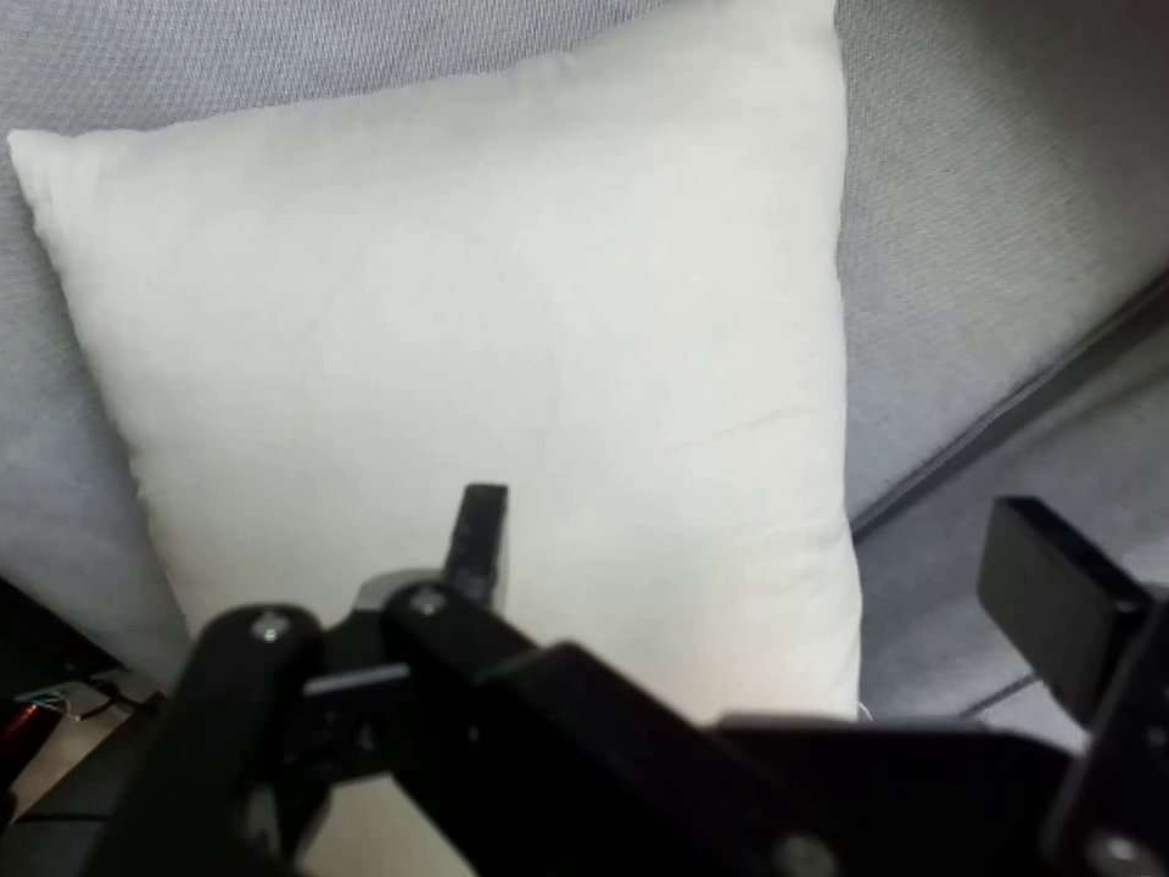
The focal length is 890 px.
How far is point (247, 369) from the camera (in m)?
0.263
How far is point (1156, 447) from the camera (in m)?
0.371
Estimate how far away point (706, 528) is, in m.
0.266
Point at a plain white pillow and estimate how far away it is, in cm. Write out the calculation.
Position in the image: (429, 288)
Edges: (96, 378), (843, 355)
Size in the image = √((843 - 96)² + (378 - 355)²) = 747 px
Real size ≈ 23.7 cm
Distance from the camera = focal length × real size / size in the image = 890 × 23.7 / 747 = 28.2 cm
